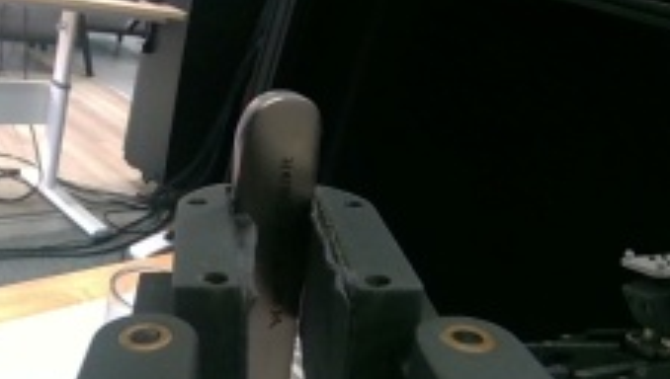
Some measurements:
[request] What's the depth to pixel 306,60?
[reply] It's about 1.78 m away.
[request] In this picture, how far from the camera is pixel 517,330?
[reply] Close to 1.47 m.
[request] Estimate the real-world distance between pixel 458,217 and pixel 90,161.
[reply] Estimated: 1.62 m.
[request] With pixel 458,217 as zero, what's the depth of pixel 90,161?
[reply] About 0.98 m.
[request] Of the two, pixel 81,241 and pixel 268,119, which is closest to the camera?
[reply] Pixel 268,119 sits closer.
[request] How far is pixel 81,241 to pixel 517,330?
[reply] About 1.28 m.
[request] distance pixel 268,119 and pixel 306,60
[reply] ~1.71 m
[request] Give the depth of pixel 425,374 relative to the camera.
[reply] About 0.07 m.
